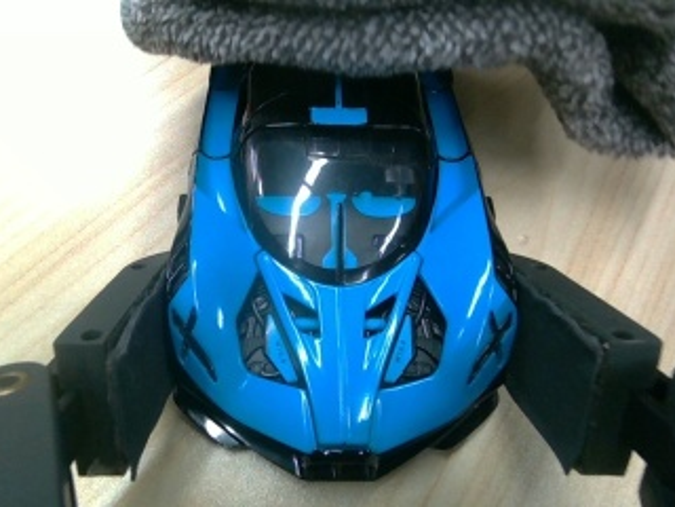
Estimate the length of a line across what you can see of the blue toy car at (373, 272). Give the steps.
True size ≈ 6.1 cm
Opposite edges: (167, 272), (511, 272)
Size in pixels = 511 - 167 = 344 px
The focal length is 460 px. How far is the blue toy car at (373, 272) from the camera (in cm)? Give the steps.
Depth = focal length * true size / size in pixels = 460 * 6.1 / 344 = 8.2 cm
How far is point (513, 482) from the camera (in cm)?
9.2
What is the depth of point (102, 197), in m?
0.126
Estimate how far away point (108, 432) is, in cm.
6.4
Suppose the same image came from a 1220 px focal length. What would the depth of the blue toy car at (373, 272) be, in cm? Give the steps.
Depth = focal length * true size / size in pixels = 1220 * 6.1 / 344 = 21.6 cm
